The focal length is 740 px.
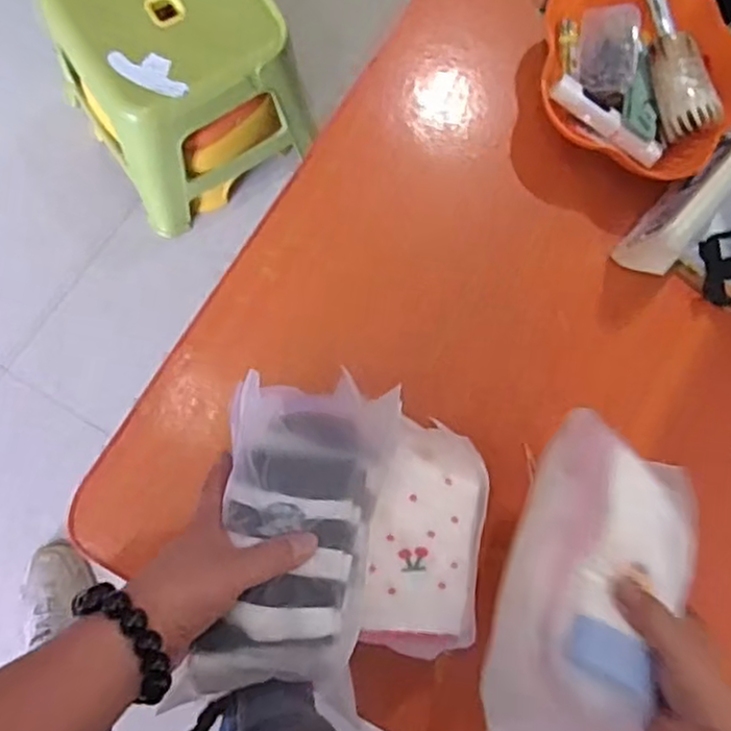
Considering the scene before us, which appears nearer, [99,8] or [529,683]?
[529,683]

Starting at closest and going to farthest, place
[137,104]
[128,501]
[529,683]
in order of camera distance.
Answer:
1. [529,683]
2. [128,501]
3. [137,104]

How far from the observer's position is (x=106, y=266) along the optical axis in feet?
4.040

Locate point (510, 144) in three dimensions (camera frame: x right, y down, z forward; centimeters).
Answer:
(13.1, -19.9, 65.5)

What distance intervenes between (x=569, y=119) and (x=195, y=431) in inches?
16.26

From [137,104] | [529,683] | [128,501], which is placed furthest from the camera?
[137,104]

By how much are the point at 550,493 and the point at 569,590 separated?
7.0cm

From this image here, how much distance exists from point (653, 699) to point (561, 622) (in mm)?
72

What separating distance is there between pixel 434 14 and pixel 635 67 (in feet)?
0.596

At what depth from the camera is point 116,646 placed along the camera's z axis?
0.392 meters

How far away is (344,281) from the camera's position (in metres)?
0.609

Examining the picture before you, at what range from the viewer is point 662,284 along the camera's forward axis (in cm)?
64.9

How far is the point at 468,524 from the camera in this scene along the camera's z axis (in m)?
0.528

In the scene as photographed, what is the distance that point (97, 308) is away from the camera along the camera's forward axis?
123.6 centimetres

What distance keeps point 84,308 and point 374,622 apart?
35.47 inches

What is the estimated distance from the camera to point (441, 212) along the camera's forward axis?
631 millimetres

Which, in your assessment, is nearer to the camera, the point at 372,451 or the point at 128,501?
the point at 372,451

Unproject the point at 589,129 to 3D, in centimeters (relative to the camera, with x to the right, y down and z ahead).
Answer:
(19.6, -20.5, 62.9)

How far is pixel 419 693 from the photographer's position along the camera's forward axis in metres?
0.573

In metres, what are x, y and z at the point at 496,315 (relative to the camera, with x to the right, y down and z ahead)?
(0.113, -0.043, 0.624)

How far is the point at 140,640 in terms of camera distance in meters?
0.395

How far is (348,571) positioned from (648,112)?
45.7 centimetres

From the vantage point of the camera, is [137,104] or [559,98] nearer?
[559,98]
